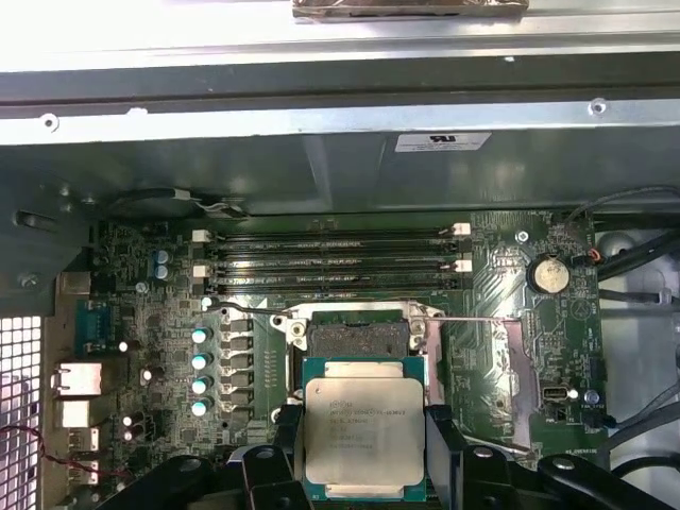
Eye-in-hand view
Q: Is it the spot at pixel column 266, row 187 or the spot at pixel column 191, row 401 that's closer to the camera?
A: Going with the spot at pixel column 266, row 187.
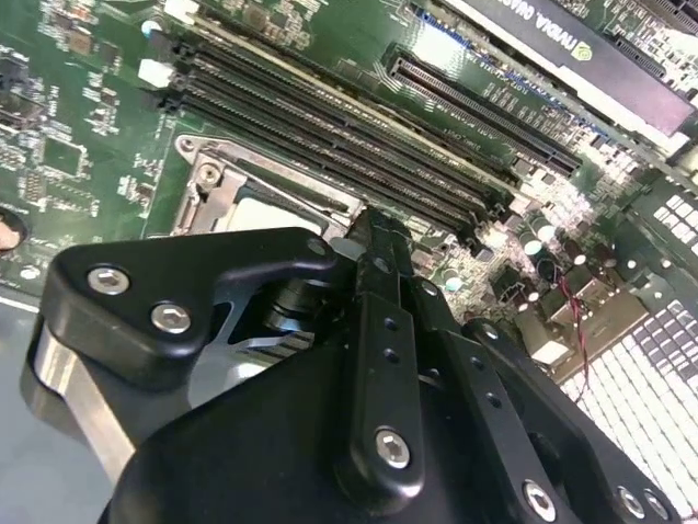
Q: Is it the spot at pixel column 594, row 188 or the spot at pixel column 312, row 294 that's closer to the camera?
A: Going with the spot at pixel column 312, row 294.
